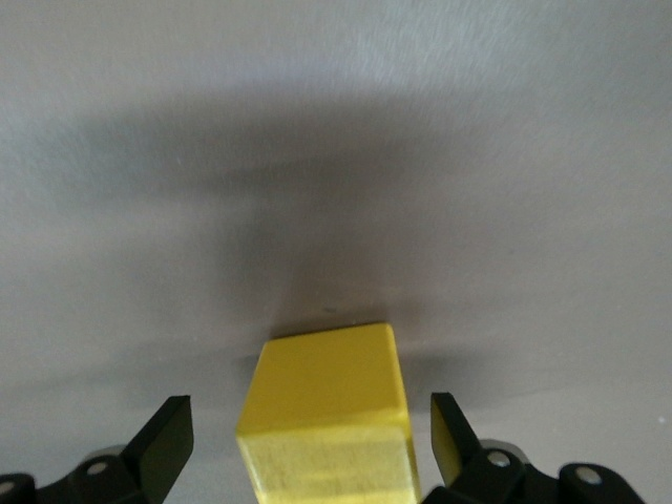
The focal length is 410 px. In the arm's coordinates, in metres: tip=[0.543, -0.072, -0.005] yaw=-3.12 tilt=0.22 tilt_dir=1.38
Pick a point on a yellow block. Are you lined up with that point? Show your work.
Yellow block: pixel (327, 421)
Where the gripper would land: (311, 401)
Error right in the image ≈ 0.010 m
Error up in the image ≈ 0.028 m (measured parallel to the ground, though from here the point appears below the landing spot)
Image right, in the arm's axes = (cos(yaw), sin(yaw)) = (cos(-3.12), sin(-3.12)) = (-1.000, -0.022)
Image up, in the arm's axes = (-sin(yaw), cos(yaw)) = (0.022, -1.000)
Move = error right · image right + error up · image up = 0.010 · (-1.000, -0.022) + 0.028 · (0.022, -1.000) = (-0.009, -0.028) m
Goal = tip + move = (0.543, -0.072) + (-0.009, -0.028) = (0.534, -0.100) m
Length of the move = √((-0.009)² + (-0.028)²) = 0.029 m
Lined up (within 0.02 m)? 0.029 ≥ 0.02, so no
